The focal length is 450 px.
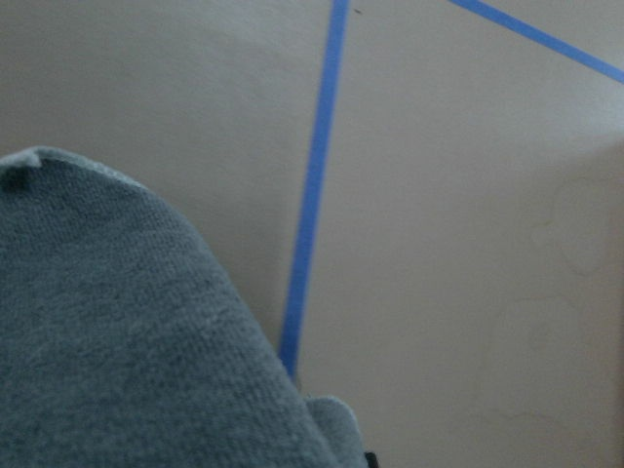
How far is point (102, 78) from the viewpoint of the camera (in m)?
0.20

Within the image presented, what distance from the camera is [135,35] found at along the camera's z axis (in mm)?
206

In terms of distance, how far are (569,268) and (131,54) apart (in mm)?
294

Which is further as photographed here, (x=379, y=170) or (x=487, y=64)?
(x=487, y=64)

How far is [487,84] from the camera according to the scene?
0.29 metres

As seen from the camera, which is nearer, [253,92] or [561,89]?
[253,92]

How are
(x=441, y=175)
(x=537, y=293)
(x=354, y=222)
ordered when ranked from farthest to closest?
(x=537, y=293) > (x=441, y=175) > (x=354, y=222)

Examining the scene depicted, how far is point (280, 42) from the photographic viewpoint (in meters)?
0.23

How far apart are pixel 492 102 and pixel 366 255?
13.9cm

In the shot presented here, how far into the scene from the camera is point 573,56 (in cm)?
32.8

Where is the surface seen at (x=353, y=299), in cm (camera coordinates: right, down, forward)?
(2.1, 3.5, 23.6)

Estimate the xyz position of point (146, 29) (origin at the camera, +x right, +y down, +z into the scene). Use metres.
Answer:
(-0.077, -0.094, 0.209)

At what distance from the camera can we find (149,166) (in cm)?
20.2

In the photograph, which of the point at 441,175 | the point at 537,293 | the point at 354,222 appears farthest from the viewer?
the point at 537,293

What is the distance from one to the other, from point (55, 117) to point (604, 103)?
1.187ft

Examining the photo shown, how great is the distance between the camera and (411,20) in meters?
0.27

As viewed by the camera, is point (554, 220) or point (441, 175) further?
point (554, 220)

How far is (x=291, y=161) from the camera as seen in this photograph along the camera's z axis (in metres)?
0.23

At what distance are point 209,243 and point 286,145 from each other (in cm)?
6.4

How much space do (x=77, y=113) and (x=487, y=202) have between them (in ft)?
0.75

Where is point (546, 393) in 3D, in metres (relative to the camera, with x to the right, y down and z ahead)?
(0.147, 0.101, 0.283)

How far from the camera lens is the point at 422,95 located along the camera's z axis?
26.9 cm

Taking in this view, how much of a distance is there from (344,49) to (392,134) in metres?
0.05
